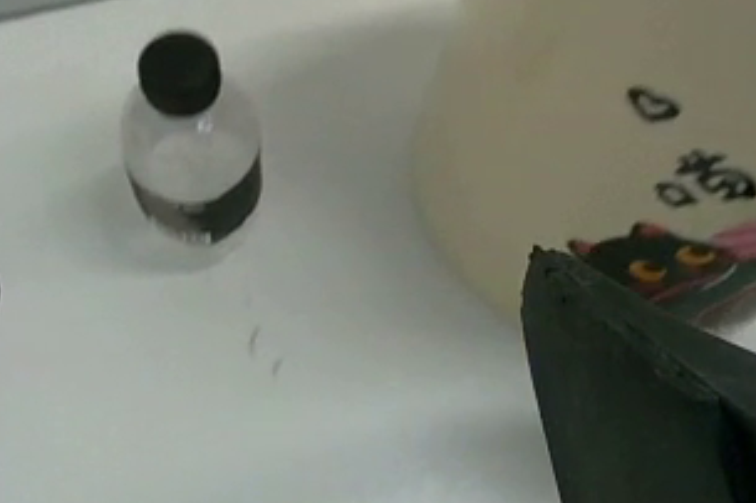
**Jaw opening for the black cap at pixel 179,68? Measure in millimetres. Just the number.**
30

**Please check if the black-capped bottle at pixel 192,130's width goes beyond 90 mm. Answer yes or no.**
no

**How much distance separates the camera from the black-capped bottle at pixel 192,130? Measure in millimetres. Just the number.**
388

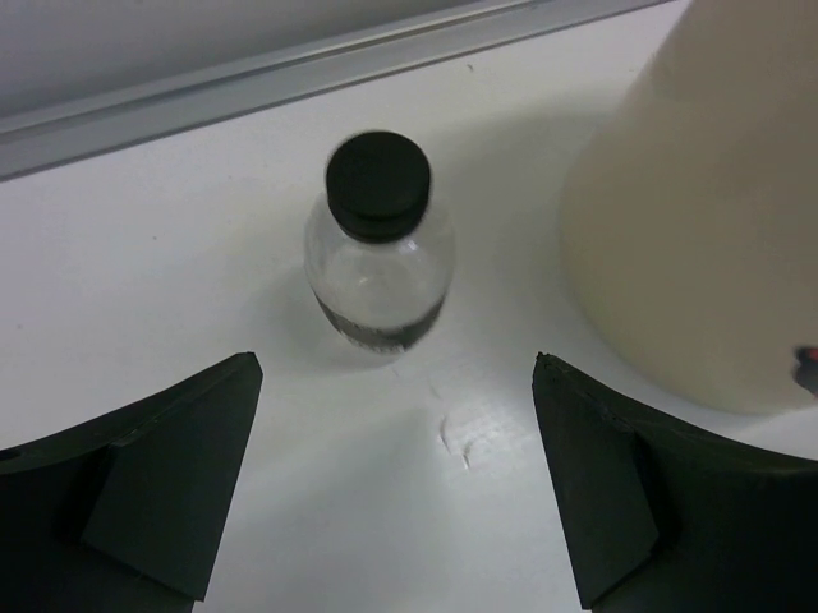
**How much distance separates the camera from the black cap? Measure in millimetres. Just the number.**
143

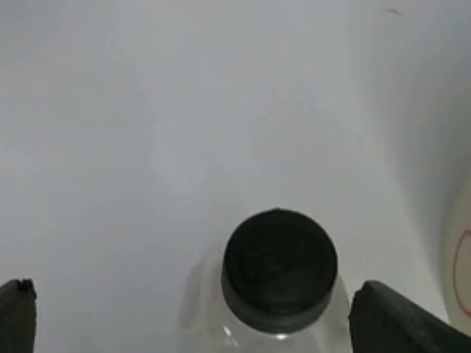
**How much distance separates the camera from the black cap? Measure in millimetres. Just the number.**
176

